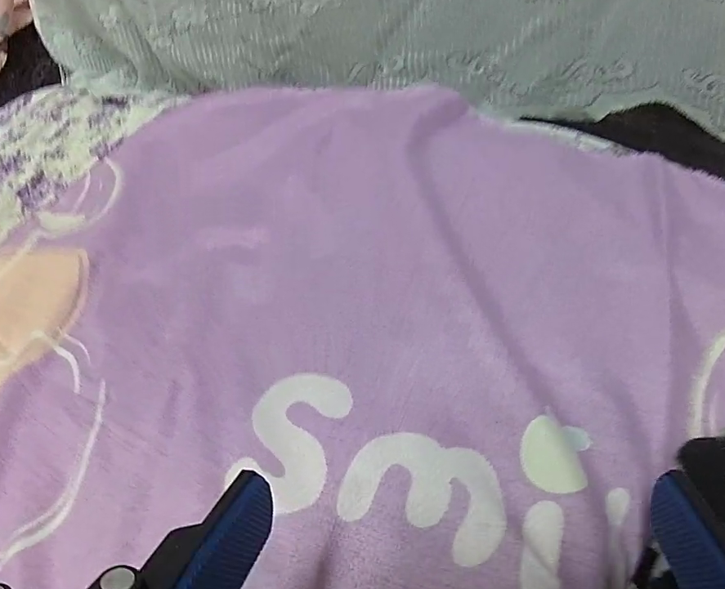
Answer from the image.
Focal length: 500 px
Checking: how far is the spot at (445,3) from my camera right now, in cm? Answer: 42
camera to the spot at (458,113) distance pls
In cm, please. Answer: 39
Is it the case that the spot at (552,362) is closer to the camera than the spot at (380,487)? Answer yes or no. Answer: No
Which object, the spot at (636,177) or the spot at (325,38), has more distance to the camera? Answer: spot at (325,38)
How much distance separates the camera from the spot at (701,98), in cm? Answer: 37
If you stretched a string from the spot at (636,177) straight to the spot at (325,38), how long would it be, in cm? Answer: 35
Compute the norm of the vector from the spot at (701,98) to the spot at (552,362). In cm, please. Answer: 36
